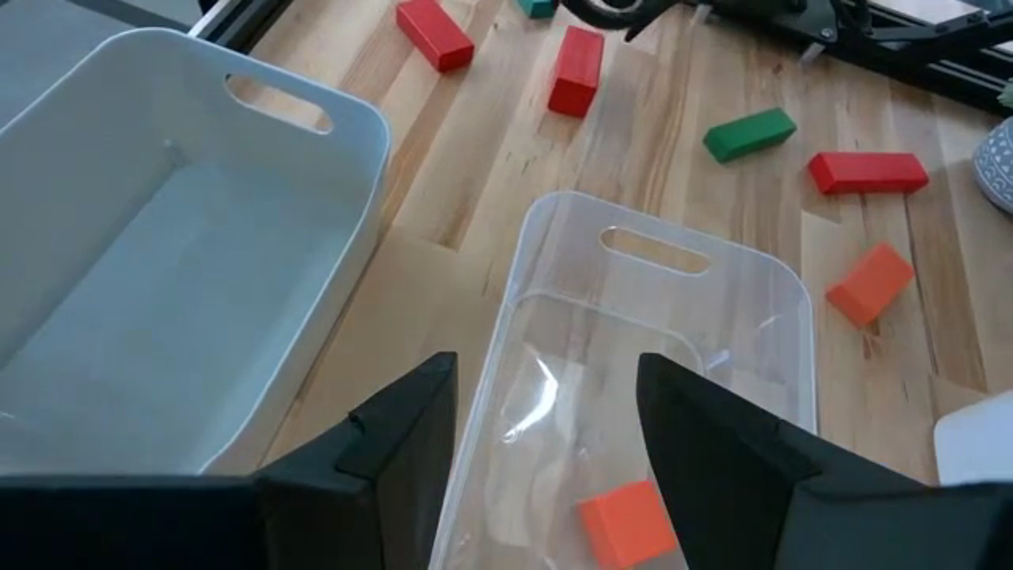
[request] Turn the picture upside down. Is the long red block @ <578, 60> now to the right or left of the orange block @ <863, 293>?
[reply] Right.
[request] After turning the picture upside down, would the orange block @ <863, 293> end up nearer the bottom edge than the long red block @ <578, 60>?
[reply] No.
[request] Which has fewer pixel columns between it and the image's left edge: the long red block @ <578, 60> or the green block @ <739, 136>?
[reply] The long red block.
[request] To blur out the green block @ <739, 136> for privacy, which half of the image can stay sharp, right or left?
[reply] Left.
